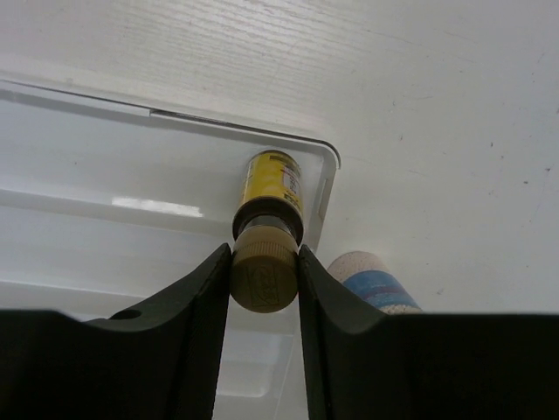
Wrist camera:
**Question:** Which is further into the scene, the white stepped tray near (131, 157) or the slim amber-yellow bottle near (272, 182)?
**Answer:** the white stepped tray

**Question:** Depth reading at the point at (445, 171)?
**Answer:** 29.5 centimetres

**Question:** From the slim amber-yellow bottle near (272, 182), how far is the white stepped tray near (131, 157)?
**Answer:** 12.8 centimetres

**Question:** please estimate depth for the point at (122, 166)
**Answer:** 25.9 centimetres

**Question:** Is it the point at (431, 150) or the point at (546, 396) that's farther from the camera?
**Answer:** the point at (431, 150)

**Question:** What distance separates the point at (331, 340) from the camera?
**Answer:** 6.1 centimetres

**Question:** Could you estimate how far the point at (105, 313) is from the camera?
**Answer:** 29.6 centimetres

**Question:** How distant is the point at (431, 150) from the point at (105, 313)?
**Answer:** 31.4 centimetres

